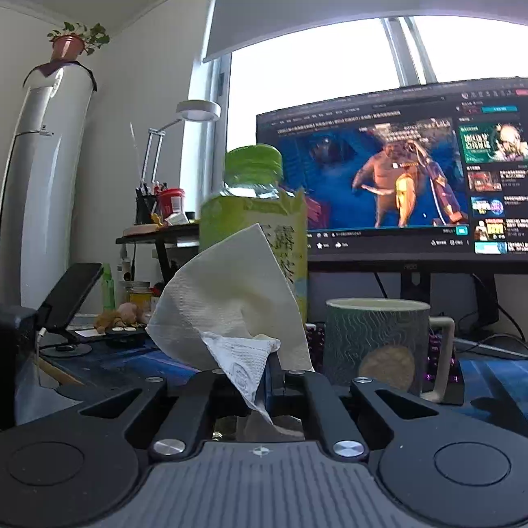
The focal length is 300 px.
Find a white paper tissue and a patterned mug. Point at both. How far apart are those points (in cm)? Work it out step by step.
White paper tissue: at (226, 310), depth ≈ 12.0 cm
Patterned mug: at (373, 338), depth ≈ 18.0 cm
Gap across the image ≈ 8.8 cm
Depth gap = 18.0 - 12.0 = 6.0 cm
Straight-line distance = √(gap across the image² + depth gap²) = √(8.8² + 6.0²) = 10.7 cm
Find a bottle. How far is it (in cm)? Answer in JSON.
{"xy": [111, 288], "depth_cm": 65.2}
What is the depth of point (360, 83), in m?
0.732
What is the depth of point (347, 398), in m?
0.081
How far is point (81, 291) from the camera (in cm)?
39.1
